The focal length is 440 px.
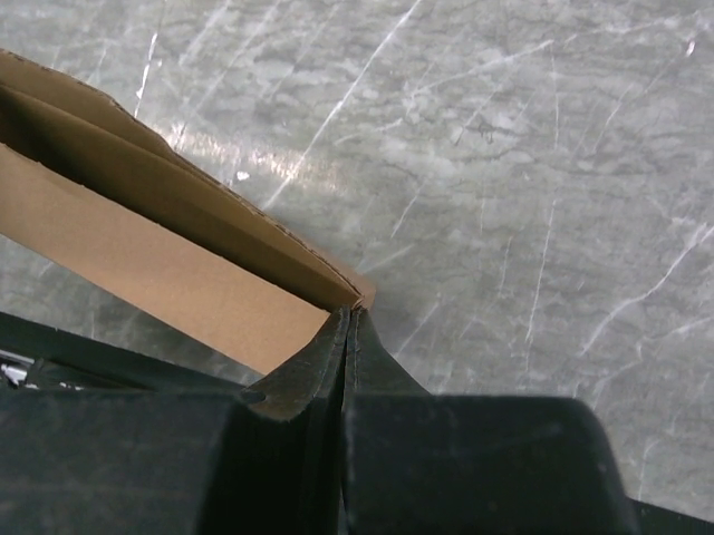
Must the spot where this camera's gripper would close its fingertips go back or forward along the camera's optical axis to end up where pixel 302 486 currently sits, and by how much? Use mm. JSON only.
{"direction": "back", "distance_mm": 91}

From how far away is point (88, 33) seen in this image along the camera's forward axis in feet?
0.977

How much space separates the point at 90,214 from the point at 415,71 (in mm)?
206

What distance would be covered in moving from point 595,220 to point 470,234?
7.7 centimetres

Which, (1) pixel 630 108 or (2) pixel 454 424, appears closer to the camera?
(2) pixel 454 424

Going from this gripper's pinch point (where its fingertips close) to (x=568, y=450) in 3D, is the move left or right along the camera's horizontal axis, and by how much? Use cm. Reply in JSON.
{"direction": "right", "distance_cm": 2.0}

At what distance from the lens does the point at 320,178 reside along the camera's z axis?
0.934 feet

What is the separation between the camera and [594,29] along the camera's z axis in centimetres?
27.1

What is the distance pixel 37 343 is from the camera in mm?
304

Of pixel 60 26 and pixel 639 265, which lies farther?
pixel 60 26

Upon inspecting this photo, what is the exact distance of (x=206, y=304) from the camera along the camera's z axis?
168mm

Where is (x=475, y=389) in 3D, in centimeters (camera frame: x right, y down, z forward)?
(7.0, 7.9, 27.6)

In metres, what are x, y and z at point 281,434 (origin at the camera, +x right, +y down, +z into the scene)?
(-0.008, 0.017, 0.044)

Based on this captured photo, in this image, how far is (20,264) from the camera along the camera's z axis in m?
0.302

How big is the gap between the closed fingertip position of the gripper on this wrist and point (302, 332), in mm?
23

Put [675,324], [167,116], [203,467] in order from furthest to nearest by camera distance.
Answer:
[167,116] > [675,324] > [203,467]

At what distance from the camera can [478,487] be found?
29mm

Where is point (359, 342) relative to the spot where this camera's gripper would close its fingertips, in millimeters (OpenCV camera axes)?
(4, 1, -40)

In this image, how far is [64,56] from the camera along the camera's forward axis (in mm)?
299

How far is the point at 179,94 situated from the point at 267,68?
0.205ft

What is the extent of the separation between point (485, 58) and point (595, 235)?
5.16 inches

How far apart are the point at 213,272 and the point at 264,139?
146mm

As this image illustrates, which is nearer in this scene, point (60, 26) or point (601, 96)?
point (601, 96)

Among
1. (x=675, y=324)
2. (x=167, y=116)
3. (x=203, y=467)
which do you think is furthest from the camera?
(x=167, y=116)

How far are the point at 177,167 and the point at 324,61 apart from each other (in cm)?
15.4

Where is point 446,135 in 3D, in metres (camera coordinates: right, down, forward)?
(0.052, -0.082, 0.278)

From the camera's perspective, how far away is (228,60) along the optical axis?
290 mm
